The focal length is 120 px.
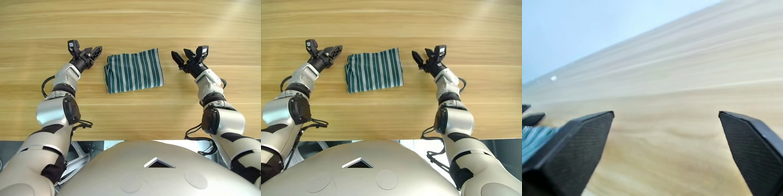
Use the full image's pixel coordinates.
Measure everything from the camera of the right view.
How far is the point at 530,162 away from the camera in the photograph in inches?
1.76

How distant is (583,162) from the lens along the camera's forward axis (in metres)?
0.066

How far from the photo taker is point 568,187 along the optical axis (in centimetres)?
5.6

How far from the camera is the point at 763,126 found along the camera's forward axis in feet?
0.205

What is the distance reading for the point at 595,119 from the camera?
75 mm

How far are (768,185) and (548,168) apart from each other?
9.4 cm

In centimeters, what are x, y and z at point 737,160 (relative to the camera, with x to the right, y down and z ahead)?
(5.2, 3.5, 7.8)

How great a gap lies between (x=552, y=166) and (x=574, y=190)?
21mm

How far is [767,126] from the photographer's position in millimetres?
63

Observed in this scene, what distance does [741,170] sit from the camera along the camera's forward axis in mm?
73

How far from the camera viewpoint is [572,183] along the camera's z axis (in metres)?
0.058

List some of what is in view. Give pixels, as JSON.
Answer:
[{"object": "striped cloth", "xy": [532, 138]}]

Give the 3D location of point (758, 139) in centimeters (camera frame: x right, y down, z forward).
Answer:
(4.8, 1.6, 5.8)

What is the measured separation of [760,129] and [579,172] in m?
0.093
